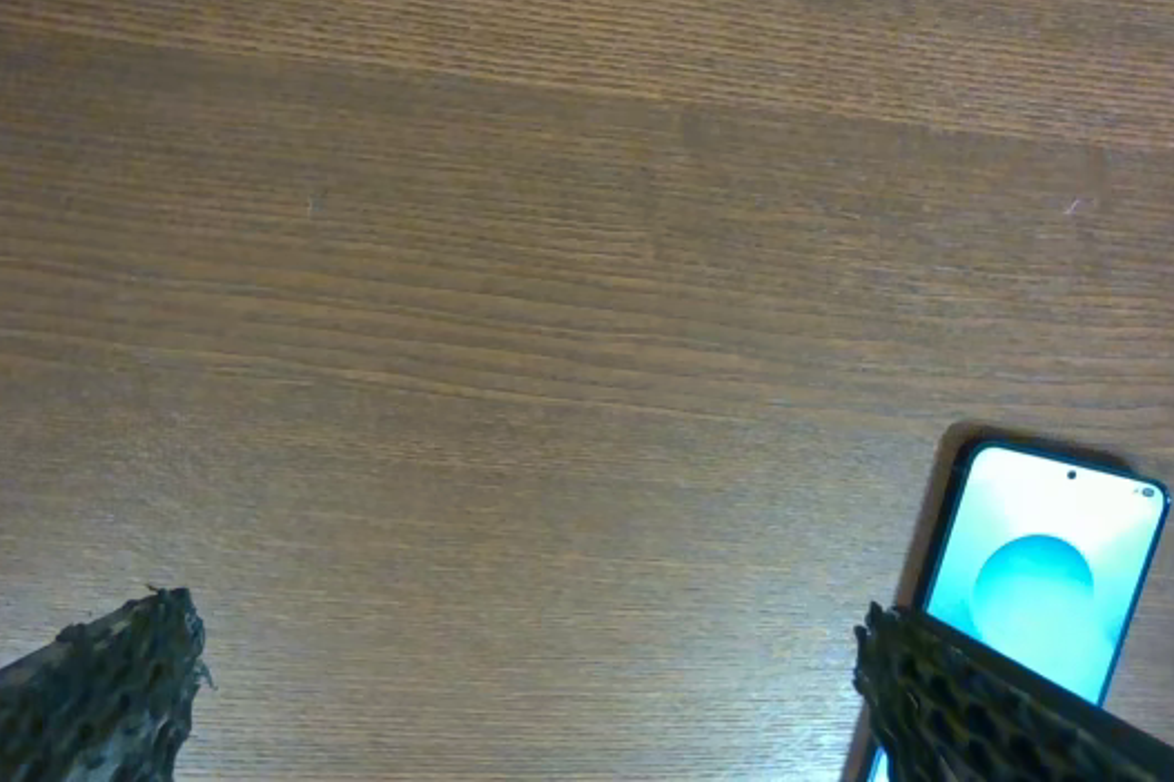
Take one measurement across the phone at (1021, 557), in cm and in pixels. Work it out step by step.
Physical size ≈ 7.8 cm
Edges: (937, 529), (1136, 595)
Size in pixels = √((1136 − 937)² + (595 − 529)²) = 210 px
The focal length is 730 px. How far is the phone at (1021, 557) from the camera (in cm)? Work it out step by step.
Depth = focal length × physical size / size in pixels = 730 × 7.8 / 210 = 27.1 cm
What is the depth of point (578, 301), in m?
0.25
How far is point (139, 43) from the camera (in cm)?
23.1
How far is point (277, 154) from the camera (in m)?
0.24
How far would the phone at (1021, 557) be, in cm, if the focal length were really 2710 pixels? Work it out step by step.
Depth = focal length × physical size / size in pixels = 2710 × 7.8 / 210 = 100.7 cm
